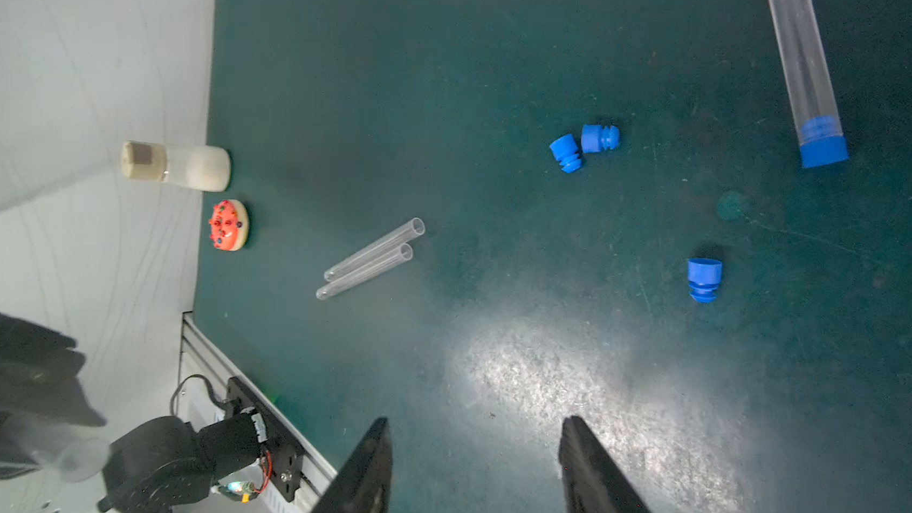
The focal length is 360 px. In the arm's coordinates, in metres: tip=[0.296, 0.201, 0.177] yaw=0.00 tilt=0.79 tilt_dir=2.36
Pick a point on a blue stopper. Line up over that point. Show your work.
Blue stopper: at (823, 148)
Where the gripper would land: (627, 335)
Error right in the picture ≈ 0.092 m
Error up in the picture ≈ 0.095 m
Picture right, in the arm's axes = (cos(yaw), sin(yaw)) = (cos(0.00), sin(0.00)) = (1.000, 0.000)
Picture up, in the arm's axes = (-sin(yaw), cos(yaw)) = (0.000, 1.000)
Move = error right × picture right + error up × picture up = 0.092 × (1.000, 0.000) + 0.095 × (0.000, 1.000) = (0.092, 0.095) m
Target = tip + move = (0.296, 0.201) + (0.092, 0.095) = (0.388, 0.296) m
Distance to move = √(0.092² + 0.095²) = 0.132 m
Lined up before the move (within 0.02 m)? 0.132 ≥ 0.02, so no
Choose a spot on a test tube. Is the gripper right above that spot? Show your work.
Test tube: at (796, 30)
Where the gripper would land: (627, 335)
Error right in the picture ≈ 0.084 m
Error up in the picture ≈ 0.153 m
Picture right, in the arm's axes = (cos(yaw), sin(yaw)) = (cos(0.00), sin(0.00)) = (1.000, 0.000)
Picture up, in the arm's axes = (-sin(yaw), cos(yaw)) = (0.000, 1.000)
Move = error right × picture right + error up × picture up = 0.084 × (1.000, 0.000) + 0.153 × (0.000, 1.000) = (0.084, 0.153) m
Target = tip + move = (0.296, 0.201) + (0.084, 0.153) = (0.380, 0.354) m
Distance to move = √(0.084² + 0.153²) = 0.175 m
Lined up (within 0.02 m)? 0.175 ≥ 0.02, so no
